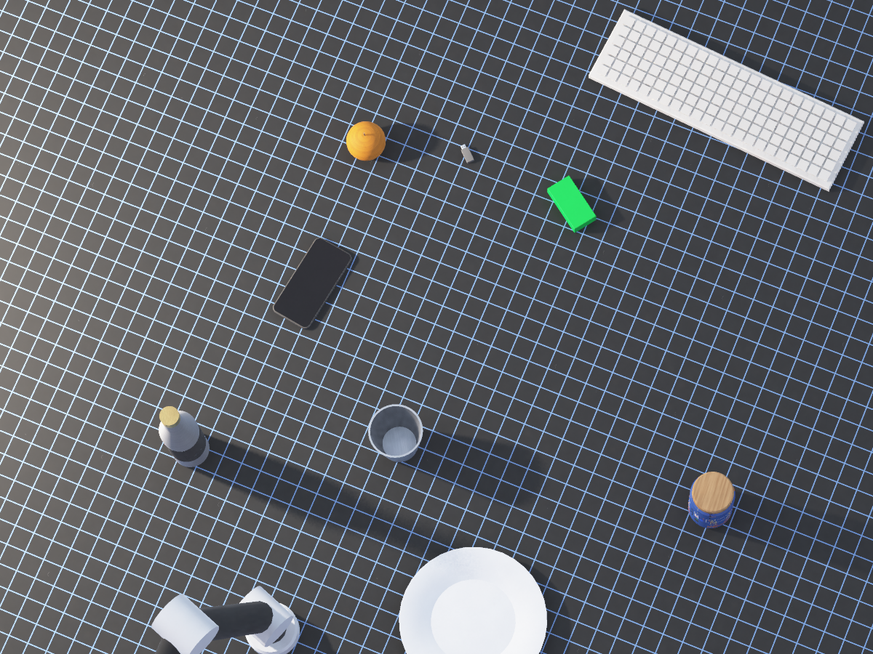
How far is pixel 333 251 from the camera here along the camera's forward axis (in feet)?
14.73

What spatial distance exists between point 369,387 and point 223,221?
37.1cm

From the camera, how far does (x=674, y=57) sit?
4.54m

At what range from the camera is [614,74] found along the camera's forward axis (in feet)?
14.87

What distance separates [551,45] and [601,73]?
0.332 ft

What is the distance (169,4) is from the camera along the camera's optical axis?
4.63m

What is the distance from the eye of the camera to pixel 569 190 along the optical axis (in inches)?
176.45

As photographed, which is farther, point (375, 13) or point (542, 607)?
point (375, 13)

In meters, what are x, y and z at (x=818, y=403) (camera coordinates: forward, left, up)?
(4.390, -0.604, -0.121)

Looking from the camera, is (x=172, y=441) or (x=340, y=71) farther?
(x=340, y=71)

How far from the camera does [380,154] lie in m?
4.51

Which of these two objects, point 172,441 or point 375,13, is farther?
point 375,13

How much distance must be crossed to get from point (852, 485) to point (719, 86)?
686 mm

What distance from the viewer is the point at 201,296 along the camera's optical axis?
449.3 centimetres

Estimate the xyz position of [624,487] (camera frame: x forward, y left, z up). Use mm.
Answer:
(4372, -296, -253)

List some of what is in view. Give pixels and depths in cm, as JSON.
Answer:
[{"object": "keyboard", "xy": [726, 99], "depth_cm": 451.1}, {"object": "bottle", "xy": [182, 437], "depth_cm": 426.6}]

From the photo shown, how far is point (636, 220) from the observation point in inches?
176.56

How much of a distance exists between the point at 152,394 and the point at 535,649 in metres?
0.74
